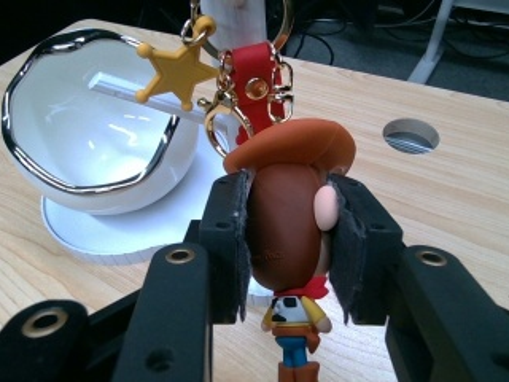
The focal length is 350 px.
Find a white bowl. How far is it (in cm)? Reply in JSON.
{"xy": [102, 150], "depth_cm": 29.3}
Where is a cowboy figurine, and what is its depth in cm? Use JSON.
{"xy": [303, 148], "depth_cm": 9.7}
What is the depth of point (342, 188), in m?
0.093
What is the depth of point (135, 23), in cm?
137.3
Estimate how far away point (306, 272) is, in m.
0.089
